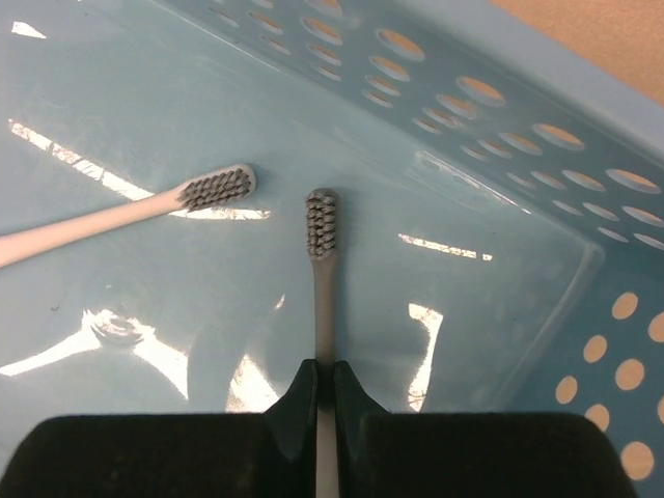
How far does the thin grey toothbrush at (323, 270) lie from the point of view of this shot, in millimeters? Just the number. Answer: 141
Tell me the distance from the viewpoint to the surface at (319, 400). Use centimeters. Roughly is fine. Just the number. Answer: 10
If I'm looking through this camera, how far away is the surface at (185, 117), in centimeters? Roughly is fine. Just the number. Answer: 14
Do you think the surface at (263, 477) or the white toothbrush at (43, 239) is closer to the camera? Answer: surface at (263, 477)
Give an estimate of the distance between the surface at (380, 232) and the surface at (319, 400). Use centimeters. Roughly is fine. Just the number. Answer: 6
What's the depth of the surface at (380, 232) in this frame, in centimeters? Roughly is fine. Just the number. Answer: 14
